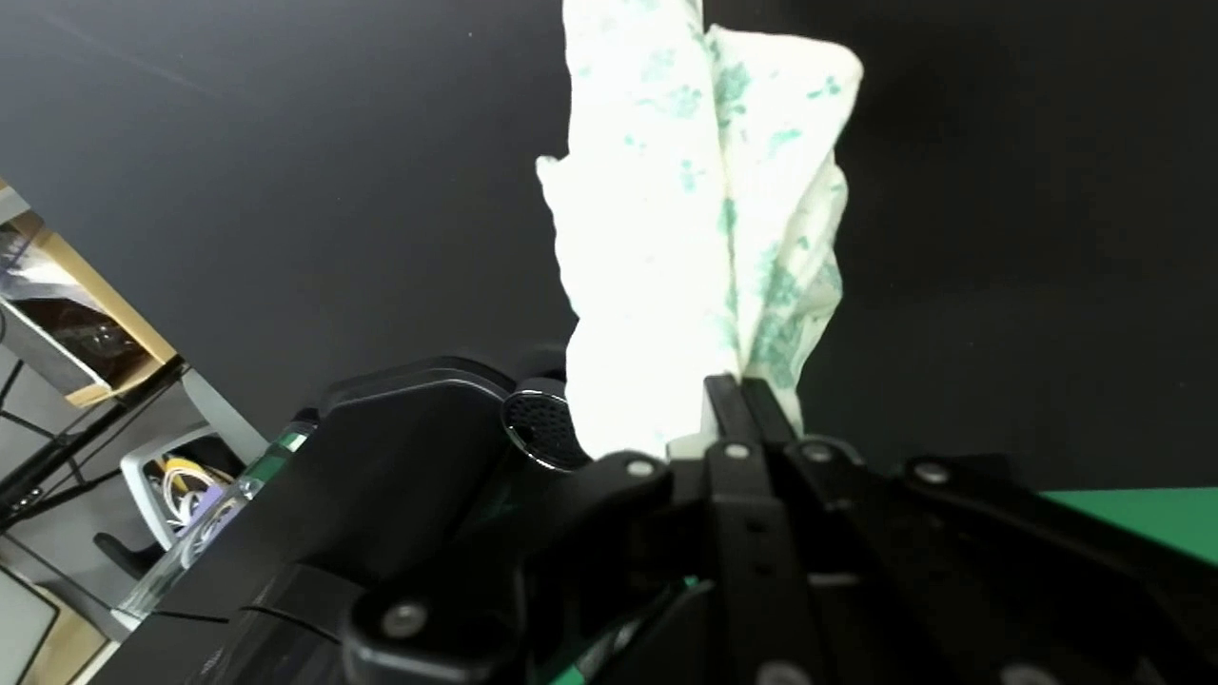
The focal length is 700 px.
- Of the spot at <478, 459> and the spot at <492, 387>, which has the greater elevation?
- The spot at <478, 459> is higher.
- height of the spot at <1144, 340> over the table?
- Its height is 0.000 meters.
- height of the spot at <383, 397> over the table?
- It's 0.019 meters up.
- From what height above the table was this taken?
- The camera is at 0.344 meters.
